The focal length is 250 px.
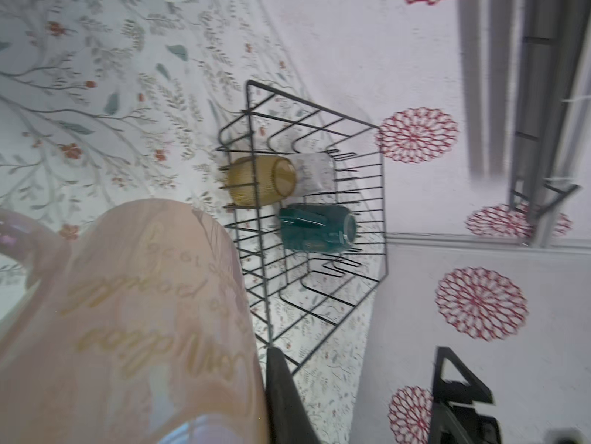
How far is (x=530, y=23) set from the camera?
1.230ft

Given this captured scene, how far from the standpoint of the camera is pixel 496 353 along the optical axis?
760mm

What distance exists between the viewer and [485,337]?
2.579 feet

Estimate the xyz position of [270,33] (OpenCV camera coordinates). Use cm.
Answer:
(-4.7, -31.3, 43.4)

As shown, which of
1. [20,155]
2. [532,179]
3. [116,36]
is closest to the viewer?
[20,155]

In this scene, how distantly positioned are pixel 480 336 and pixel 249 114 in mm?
877

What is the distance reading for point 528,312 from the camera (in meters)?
0.77

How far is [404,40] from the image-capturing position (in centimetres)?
45.3

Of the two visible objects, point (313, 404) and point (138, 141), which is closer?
point (138, 141)

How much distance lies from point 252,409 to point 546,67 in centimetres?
51.2

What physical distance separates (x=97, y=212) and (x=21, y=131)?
0.09 m

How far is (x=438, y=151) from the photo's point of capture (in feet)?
2.16

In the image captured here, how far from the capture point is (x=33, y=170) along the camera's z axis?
0.620 ft

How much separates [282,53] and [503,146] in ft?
1.68

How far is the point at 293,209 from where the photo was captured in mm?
416

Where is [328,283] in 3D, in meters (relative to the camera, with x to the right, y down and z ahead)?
(0.072, 0.135, 0.597)

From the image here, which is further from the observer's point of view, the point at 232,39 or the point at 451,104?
the point at 451,104
